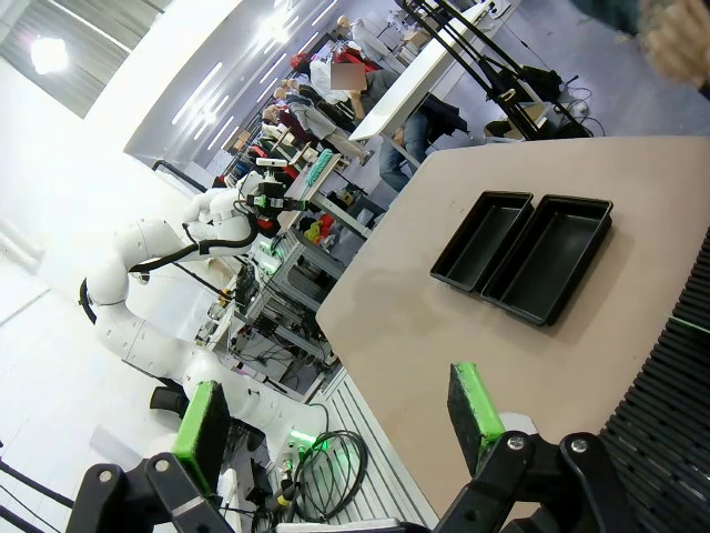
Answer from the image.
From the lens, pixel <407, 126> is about 2.7 m away.
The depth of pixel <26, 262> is 3.5 m.
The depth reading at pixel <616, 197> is 0.5 m.
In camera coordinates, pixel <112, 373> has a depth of 3.4 m.
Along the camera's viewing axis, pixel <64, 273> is 3.6 m out.
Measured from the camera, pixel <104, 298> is 0.8 m away.
